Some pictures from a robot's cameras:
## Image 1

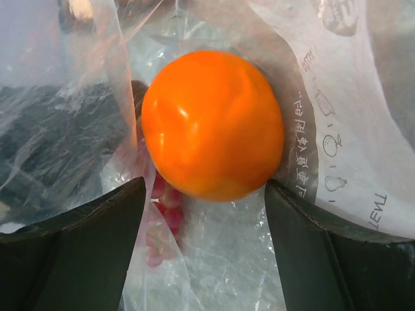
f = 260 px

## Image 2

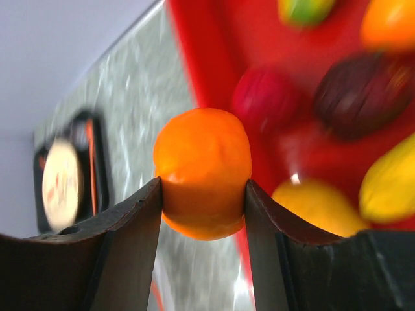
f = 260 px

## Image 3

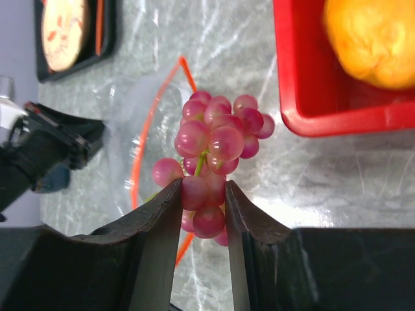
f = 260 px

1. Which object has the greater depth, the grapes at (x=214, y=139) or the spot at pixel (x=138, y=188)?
The spot at pixel (x=138, y=188)
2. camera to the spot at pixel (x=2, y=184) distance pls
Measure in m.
0.288 meters
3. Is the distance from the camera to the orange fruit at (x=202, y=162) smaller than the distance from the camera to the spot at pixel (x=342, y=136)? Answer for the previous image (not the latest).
Yes
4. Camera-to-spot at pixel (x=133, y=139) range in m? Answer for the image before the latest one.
0.461 meters
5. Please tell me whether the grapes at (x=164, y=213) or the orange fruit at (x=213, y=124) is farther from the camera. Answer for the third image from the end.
The grapes
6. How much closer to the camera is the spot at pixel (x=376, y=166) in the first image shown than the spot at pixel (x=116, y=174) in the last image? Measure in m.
0.342 meters
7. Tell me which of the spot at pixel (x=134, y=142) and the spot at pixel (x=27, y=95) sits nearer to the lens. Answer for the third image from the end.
The spot at pixel (x=27, y=95)
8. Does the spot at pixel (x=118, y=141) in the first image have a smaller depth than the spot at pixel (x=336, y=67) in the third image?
Yes
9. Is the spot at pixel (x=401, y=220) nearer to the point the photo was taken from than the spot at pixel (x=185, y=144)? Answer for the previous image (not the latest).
No
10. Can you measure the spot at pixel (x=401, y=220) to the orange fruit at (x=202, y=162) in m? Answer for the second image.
0.179 meters
